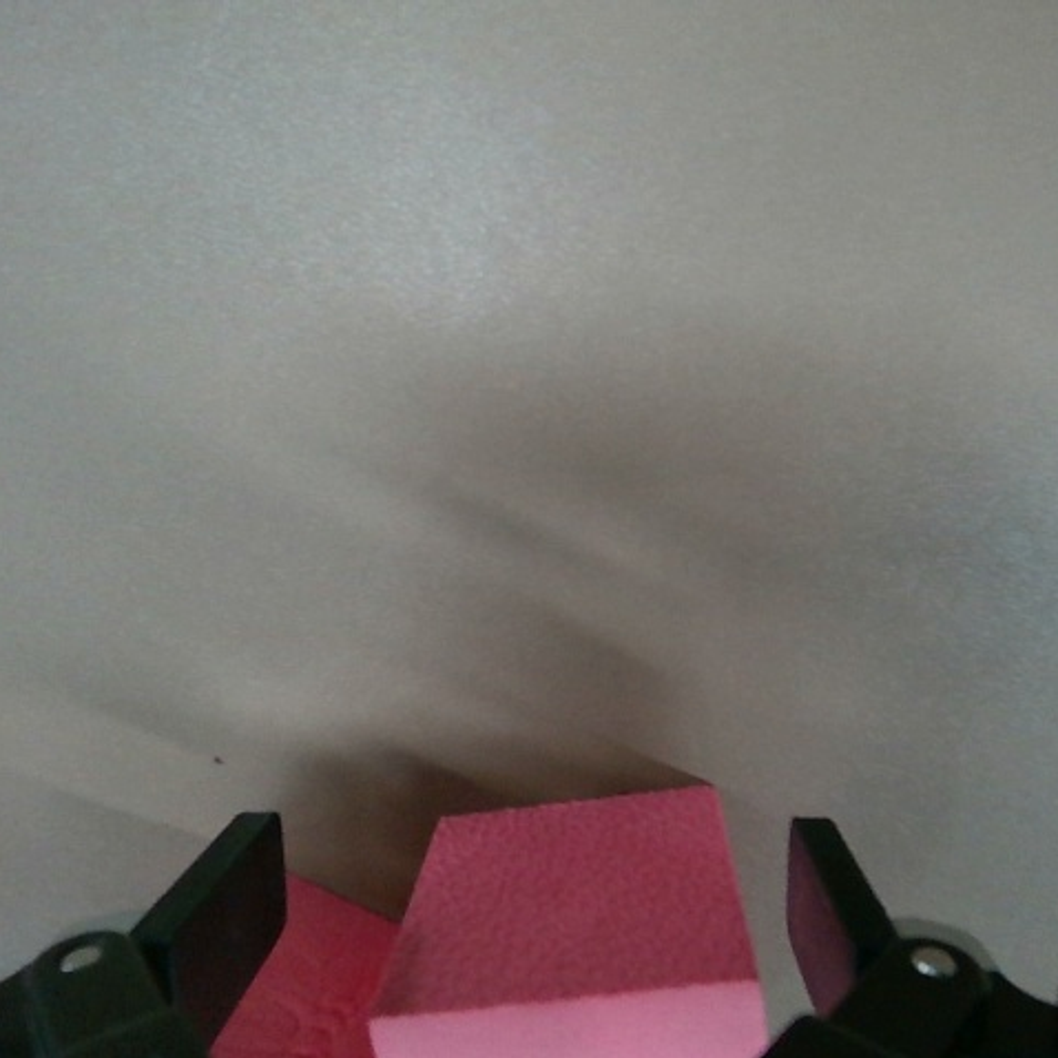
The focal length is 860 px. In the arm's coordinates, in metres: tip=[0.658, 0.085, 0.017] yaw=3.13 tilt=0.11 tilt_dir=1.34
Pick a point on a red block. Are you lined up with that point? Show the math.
Red block: at (585, 906)
Where the gripper would land: (535, 865)
Offset right in the picture ≈ 0.010 m
Offset up in the picture ≈ 0.002 m
Picture right, in the arm's axes = (cos(yaw), sin(yaw)) = (cos(3.13), sin(3.13)) = (-1.000, 0.012)
Picture up, in the arm's axes = (-sin(yaw), cos(yaw)) = (-0.012, -1.000)
Move = offset right * picture right + offset up * picture up = 0.010 * (-1.000, 0.012) + 0.002 * (-0.012, -1.000) = (-0.010, -0.002) m
Goal = tip + move = (0.658, 0.085) + (-0.010, -0.002) = (0.648, 0.083) m
Length of the move = sqrt((-0.010)^2 + (-0.002)^2) = 0.010 m
Lined up (within 0.02 m)? 0.010 < 0.02, so yes
